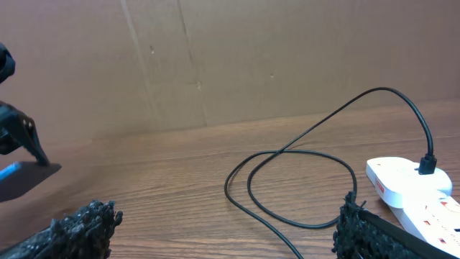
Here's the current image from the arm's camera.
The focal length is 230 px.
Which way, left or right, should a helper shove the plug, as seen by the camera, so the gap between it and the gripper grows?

Right

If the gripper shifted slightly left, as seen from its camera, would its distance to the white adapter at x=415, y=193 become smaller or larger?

Larger

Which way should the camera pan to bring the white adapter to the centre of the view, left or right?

Right

